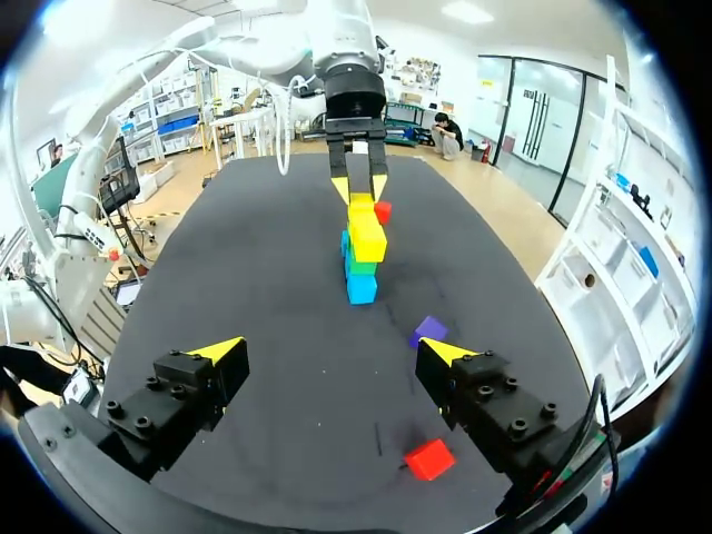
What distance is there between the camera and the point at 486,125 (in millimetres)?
3633

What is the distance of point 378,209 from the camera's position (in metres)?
0.41

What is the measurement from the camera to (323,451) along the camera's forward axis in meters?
0.16

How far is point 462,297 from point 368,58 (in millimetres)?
360

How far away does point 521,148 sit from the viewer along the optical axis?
3075 mm

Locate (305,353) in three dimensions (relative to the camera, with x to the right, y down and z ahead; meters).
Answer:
(-0.038, 0.102, 0.238)

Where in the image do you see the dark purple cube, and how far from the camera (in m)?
(429,330), 0.230 m

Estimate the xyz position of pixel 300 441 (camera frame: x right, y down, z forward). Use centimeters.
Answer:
(-3.7, 16.8, 16.6)

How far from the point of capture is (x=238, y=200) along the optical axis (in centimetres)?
47.5

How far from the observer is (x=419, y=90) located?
3531mm

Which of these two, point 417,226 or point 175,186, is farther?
point 175,186

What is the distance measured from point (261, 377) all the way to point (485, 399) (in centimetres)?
22.0

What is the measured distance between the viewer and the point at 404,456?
155 mm

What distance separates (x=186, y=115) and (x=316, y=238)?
4.65 m

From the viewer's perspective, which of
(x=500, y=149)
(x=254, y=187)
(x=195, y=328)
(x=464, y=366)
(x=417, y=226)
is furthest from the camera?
(x=500, y=149)

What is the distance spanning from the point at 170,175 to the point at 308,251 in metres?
3.38

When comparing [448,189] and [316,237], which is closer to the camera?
[316,237]

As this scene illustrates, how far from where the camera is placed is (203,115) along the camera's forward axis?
2941 millimetres
